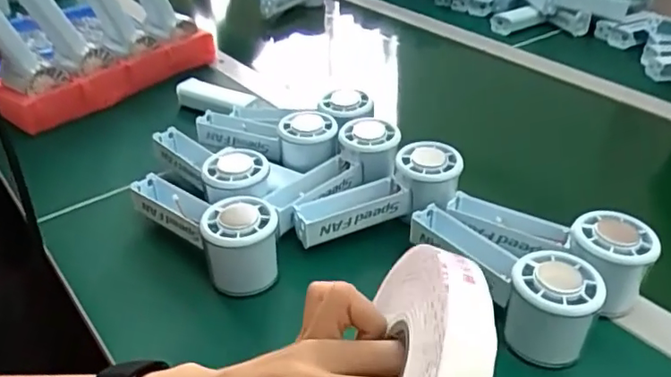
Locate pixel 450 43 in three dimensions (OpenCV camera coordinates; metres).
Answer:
(0.183, -0.232, 0.916)

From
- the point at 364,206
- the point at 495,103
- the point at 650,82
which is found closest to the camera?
the point at 364,206

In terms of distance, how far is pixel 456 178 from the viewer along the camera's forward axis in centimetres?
48.1

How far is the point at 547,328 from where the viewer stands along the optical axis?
36.7cm

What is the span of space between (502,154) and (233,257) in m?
0.819

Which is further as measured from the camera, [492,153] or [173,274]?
[492,153]

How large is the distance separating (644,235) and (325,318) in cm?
26.5

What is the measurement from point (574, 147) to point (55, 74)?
0.844 meters

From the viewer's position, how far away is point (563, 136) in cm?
101.1

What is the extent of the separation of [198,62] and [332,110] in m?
0.313

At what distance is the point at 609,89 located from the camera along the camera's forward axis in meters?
0.772

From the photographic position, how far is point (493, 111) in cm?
102.8

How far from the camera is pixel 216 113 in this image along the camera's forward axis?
0.608 meters

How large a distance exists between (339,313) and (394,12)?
82.2cm

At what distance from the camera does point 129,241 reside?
495mm

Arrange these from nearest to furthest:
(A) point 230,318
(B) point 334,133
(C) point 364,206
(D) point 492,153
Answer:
(A) point 230,318 → (C) point 364,206 → (B) point 334,133 → (D) point 492,153

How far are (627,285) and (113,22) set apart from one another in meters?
0.619

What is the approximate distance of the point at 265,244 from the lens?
42.7cm

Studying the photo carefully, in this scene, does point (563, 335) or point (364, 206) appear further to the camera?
point (364, 206)

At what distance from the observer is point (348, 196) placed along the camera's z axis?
49.0 centimetres

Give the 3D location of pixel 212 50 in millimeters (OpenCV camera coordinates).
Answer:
(-169, -190, 789)

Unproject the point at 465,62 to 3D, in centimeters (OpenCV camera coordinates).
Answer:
(21.3, -20.6, 94.1)
